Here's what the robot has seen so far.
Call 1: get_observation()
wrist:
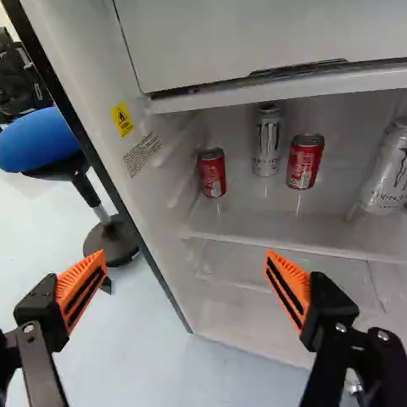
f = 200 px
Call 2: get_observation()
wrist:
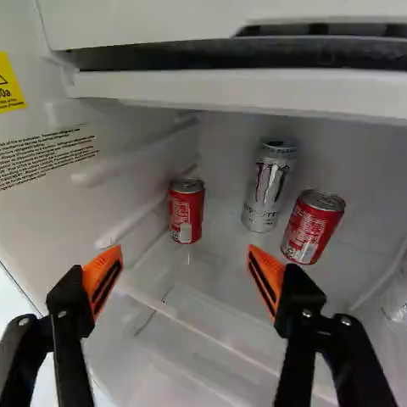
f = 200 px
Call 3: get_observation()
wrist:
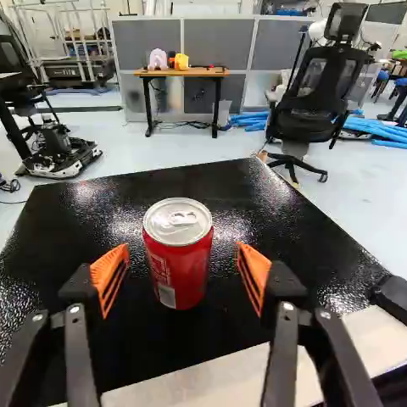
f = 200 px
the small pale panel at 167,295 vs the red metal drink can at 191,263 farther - The small pale panel
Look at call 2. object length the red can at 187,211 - 108 millimeters
